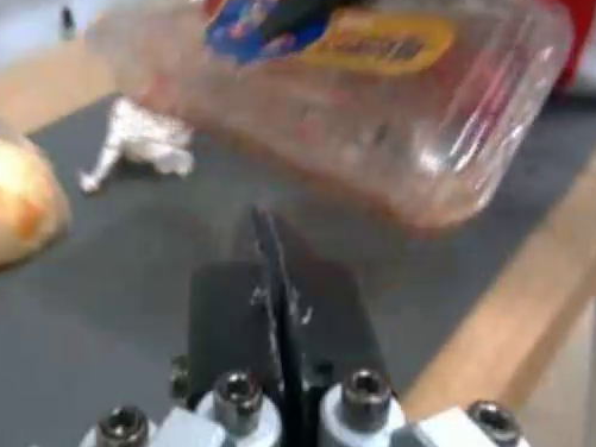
**Question:** Please report how much more distance separates the camera from the spot at 175,177 than from the spot at 359,433. [inches] Round it. Spell it out.
**Answer:** twelve inches

**Question:** Distance from the spot at 426,182 to the spot at 233,402 (inches)? Round it. Spell it out.
**Answer:** five inches

**Question:** What's farther from the viewpoint: the spot at 426,182 or the spot at 233,402?
**Answer:** the spot at 426,182

**Question:** What's the camera depth reading for the spot at 470,439 (inches)? Round it. Spell it out.
**Answer:** three inches

